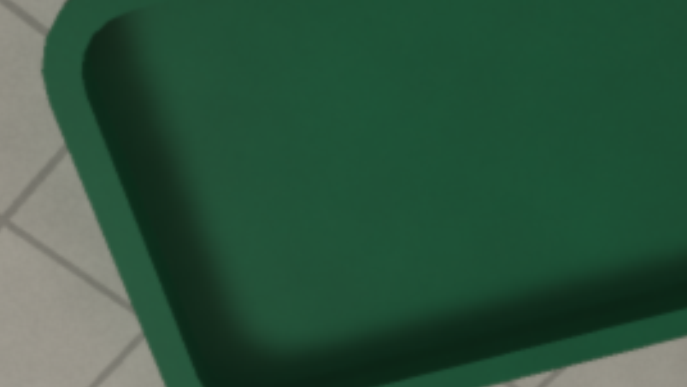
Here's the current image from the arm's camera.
Query: Along the viewing direction, how far away is the tray at (x=485, y=116)? Round it.
Result: Seen from the camera, the tray at (x=485, y=116) lies at a depth of 18 centimetres.
Query: How far does the camera sit from the point at (x=29, y=193)? Round it.
Result: The image puts the point at (x=29, y=193) at a depth of 19 centimetres.
Query: depth of the point at (x=316, y=226)
Round it.
Result: From the look of it, the point at (x=316, y=226) is 19 centimetres from the camera.
Query: I want to know how far the point at (x=208, y=44) is from the camera. Round it.
Result: The z-distance from the camera to the point at (x=208, y=44) is 17 centimetres.
Query: Depth of the point at (x=126, y=165) from the viewer? Round it.
Result: From the look of it, the point at (x=126, y=165) is 18 centimetres from the camera.
